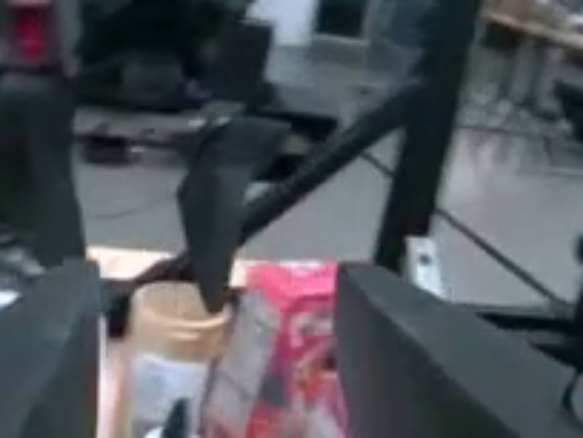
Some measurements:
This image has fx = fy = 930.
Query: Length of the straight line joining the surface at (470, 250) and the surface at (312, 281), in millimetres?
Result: 3478 millimetres
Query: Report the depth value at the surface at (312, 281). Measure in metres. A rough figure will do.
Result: 0.61 metres
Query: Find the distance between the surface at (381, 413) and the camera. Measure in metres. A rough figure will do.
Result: 0.09 metres
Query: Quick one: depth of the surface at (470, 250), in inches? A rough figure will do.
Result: 158 inches
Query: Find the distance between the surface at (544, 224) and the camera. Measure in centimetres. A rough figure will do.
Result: 451 centimetres
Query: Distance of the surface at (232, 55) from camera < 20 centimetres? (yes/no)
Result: no
